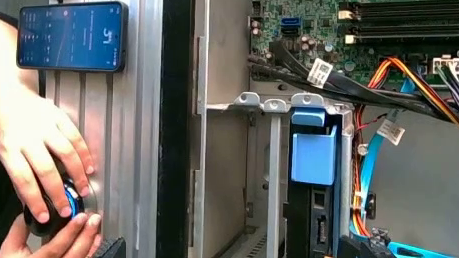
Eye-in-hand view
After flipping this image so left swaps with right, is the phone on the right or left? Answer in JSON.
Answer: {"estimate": "right"}
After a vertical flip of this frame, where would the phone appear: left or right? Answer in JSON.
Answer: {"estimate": "left"}
